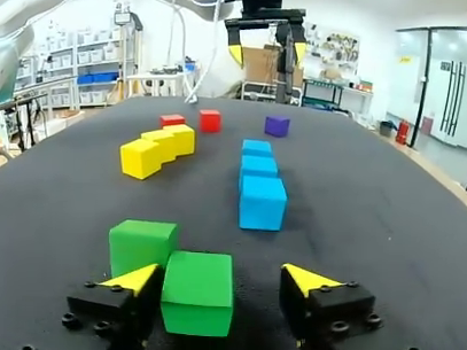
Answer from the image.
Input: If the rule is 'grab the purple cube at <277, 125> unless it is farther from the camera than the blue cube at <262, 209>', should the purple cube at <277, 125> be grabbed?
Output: No.
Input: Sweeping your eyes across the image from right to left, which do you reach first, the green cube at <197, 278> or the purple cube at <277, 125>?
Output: The purple cube.
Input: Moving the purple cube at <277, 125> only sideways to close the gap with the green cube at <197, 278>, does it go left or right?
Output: Left.
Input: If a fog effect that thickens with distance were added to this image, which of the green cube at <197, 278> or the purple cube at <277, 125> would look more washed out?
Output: The purple cube.
